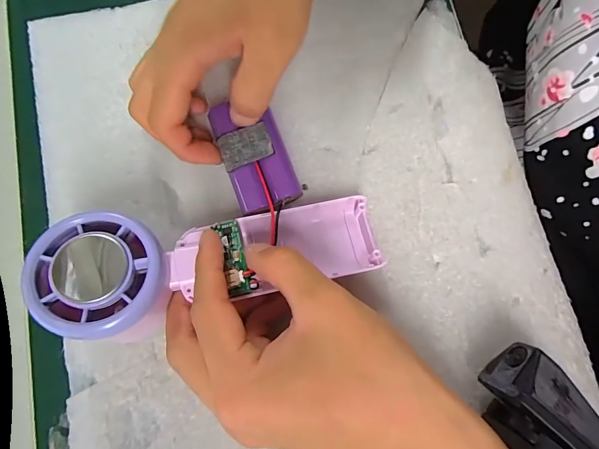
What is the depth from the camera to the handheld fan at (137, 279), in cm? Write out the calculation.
Opposite edges: (20, 281), (384, 260)
Real span across the line of sight ≈ 18.4 cm
Span in pixels = √((384 − 20)² + (281 − 260)²) = 365 px
Focal length ≈ 380 px
Depth = focal length × real span ÷ span in pixels = 380 × 18.4 ÷ 365 = 19.2 cm
